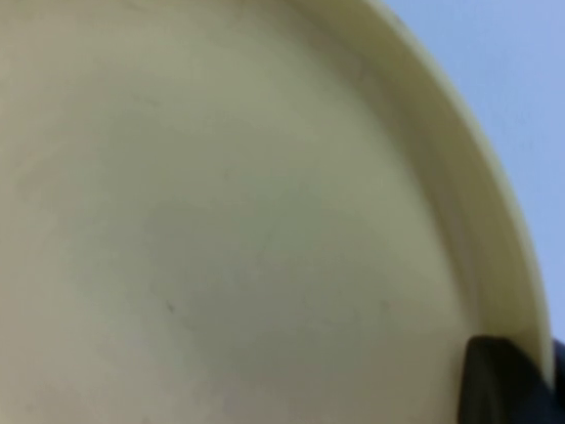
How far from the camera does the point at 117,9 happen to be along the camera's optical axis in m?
0.133

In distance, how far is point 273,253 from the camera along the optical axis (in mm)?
140

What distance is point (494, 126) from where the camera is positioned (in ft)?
0.905

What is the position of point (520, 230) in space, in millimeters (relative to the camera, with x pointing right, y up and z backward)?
(103, -8, -272)

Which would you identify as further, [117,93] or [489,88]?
[489,88]

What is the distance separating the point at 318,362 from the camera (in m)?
0.143

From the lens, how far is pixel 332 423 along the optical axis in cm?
14.6

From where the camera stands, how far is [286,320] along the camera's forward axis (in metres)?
0.143

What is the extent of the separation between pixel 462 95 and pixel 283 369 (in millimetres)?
180

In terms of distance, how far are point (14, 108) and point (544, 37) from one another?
0.216 m

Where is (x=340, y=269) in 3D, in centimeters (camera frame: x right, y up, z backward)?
(1.3, -1.3, -13.8)

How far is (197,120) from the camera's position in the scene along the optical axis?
5.37 inches

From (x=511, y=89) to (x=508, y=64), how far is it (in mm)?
11

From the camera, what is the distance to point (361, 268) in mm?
137

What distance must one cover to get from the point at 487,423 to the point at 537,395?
0.011m

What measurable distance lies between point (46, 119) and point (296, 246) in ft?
0.214

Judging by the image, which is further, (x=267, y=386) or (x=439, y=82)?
(x=439, y=82)

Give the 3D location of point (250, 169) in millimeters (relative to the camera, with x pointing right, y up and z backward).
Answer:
(-7, 9, -136)

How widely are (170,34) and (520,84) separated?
18.6 centimetres

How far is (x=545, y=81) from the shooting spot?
26.5 cm

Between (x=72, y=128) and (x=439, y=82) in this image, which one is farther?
(x=439, y=82)
